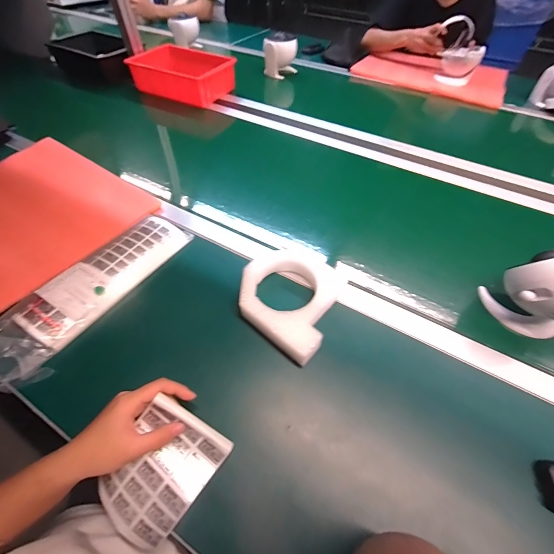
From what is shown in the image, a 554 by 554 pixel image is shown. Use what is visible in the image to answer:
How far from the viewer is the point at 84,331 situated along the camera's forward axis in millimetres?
421

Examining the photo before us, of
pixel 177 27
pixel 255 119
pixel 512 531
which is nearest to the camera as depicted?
pixel 512 531

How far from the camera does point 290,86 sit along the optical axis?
1097mm

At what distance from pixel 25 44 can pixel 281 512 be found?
5.526 feet

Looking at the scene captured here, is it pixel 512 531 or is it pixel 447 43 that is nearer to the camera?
pixel 512 531

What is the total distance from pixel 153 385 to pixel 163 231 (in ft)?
0.96

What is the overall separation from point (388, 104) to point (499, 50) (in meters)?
1.19

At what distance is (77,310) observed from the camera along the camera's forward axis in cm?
41.7

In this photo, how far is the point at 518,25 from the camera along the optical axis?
157.5 cm

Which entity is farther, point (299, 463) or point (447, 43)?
point (447, 43)

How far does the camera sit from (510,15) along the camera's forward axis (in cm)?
157.3

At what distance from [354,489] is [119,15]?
4.229 ft

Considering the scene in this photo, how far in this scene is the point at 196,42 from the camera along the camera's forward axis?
1.29m

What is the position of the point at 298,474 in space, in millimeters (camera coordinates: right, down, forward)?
(25, 229, 327)

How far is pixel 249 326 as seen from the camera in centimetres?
44.2

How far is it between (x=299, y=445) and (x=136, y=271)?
368 mm

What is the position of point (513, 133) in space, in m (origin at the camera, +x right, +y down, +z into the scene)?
(0.853, -0.515, 1.012)

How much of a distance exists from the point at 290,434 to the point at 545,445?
31.0cm

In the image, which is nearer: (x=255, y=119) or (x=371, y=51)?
(x=255, y=119)

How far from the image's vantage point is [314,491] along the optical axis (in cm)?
31.0

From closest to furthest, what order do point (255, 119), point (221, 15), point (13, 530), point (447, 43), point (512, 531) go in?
point (13, 530), point (512, 531), point (255, 119), point (447, 43), point (221, 15)

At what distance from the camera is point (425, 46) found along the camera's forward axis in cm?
104.7

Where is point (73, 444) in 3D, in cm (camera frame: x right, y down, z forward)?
(-21.3, 17.5, 29.4)
